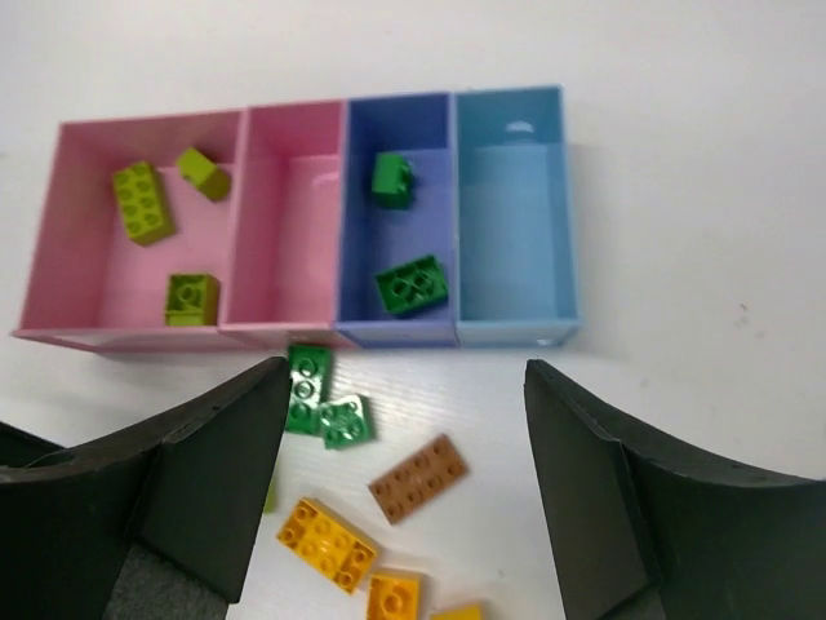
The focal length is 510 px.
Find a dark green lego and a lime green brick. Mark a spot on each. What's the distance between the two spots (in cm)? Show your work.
Dark green lego: at (391, 173), depth ≈ 37.6 cm
Lime green brick: at (138, 190), depth ≈ 41.6 cm
Offset across the image ≈ 21.2 cm
Depth offset = 41.6 − 37.6 = 4.0 cm
Straight-line distance = √(offset across the image² + depth offset²) = √(21.2² + 4.0²) = 21.6 cm
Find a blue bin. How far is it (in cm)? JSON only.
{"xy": [518, 265], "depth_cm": 38.1}
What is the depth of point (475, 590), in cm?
32.9
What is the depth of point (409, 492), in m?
0.339
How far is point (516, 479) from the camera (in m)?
0.344
